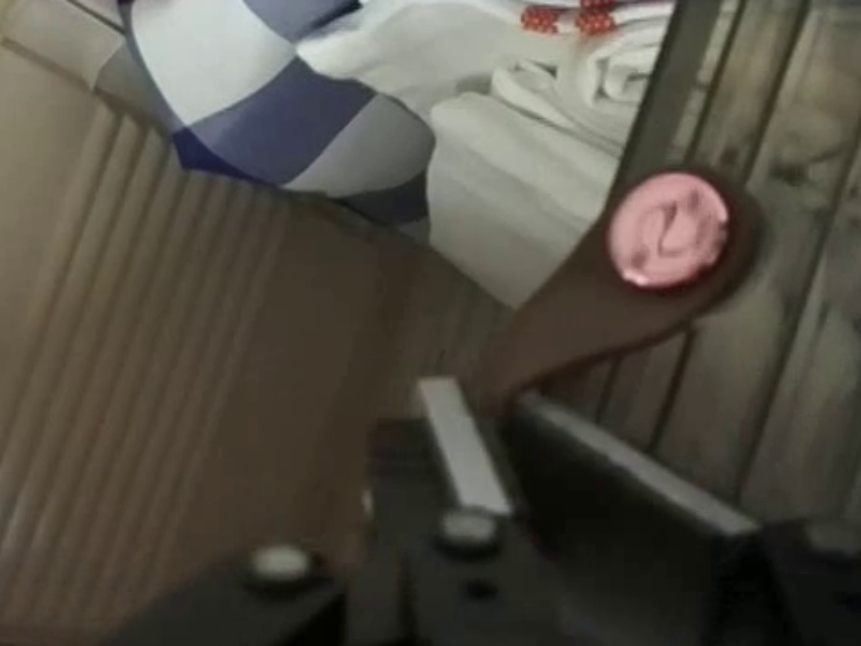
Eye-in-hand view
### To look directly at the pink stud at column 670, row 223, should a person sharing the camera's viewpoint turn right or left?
Right.

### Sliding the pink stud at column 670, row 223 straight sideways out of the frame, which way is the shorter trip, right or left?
Right.

